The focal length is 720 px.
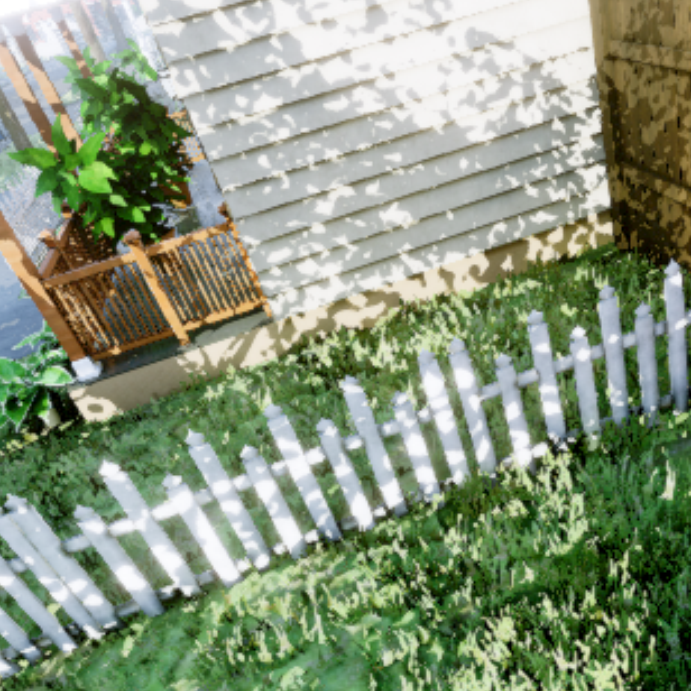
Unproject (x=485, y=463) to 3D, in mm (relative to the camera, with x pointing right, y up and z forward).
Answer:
(930, -788, 4612)

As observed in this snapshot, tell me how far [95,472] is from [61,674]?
85.6 inches

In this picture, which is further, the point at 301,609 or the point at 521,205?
the point at 521,205

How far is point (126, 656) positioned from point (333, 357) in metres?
3.26

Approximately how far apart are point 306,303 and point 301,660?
3905mm

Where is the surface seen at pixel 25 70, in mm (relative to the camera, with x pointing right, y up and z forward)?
(-25152, 21710, 69264)

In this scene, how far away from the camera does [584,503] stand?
4114 mm

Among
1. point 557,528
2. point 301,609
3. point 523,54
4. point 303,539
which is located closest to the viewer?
point 557,528

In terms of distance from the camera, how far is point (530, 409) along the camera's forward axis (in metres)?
5.17

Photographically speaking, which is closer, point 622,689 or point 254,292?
point 622,689

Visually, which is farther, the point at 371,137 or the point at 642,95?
the point at 371,137

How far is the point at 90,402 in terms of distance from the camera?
7.31 metres

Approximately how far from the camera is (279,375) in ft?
23.1

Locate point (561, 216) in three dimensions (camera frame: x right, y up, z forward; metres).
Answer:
(2.20, 1.28, 7.21)

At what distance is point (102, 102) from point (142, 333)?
4.47 meters

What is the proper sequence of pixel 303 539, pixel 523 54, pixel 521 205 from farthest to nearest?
pixel 521 205 > pixel 523 54 > pixel 303 539

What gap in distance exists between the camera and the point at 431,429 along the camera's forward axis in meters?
5.58

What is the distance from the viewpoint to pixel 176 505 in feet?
14.4

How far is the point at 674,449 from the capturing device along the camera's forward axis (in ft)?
14.5

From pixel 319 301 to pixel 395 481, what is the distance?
298 centimetres

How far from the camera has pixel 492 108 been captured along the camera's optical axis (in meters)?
6.73

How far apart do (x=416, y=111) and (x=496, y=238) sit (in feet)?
4.66

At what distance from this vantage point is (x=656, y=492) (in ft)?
13.6
